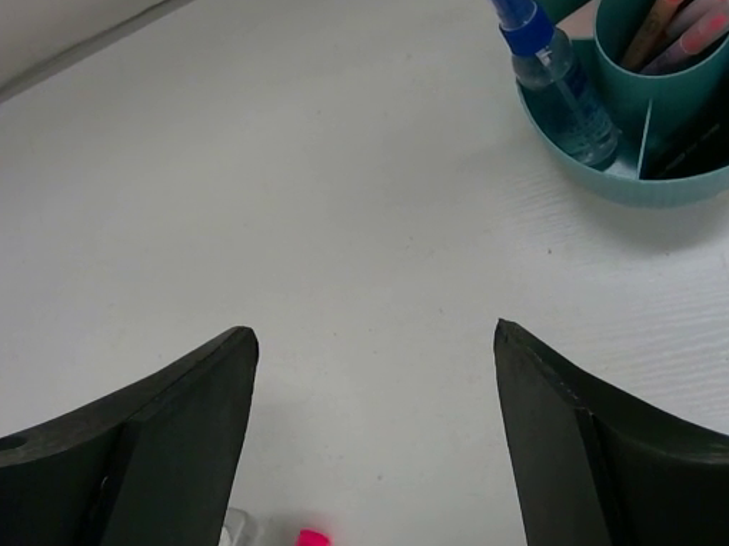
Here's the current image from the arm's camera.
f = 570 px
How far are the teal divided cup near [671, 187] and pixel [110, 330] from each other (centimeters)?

49.2 cm.

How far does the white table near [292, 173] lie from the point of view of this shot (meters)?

0.474 m.

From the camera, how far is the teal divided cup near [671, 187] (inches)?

10.7 in.

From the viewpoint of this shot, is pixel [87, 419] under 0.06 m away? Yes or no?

No.

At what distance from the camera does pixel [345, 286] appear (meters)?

0.442 m.

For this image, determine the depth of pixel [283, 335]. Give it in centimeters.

46.3 cm.

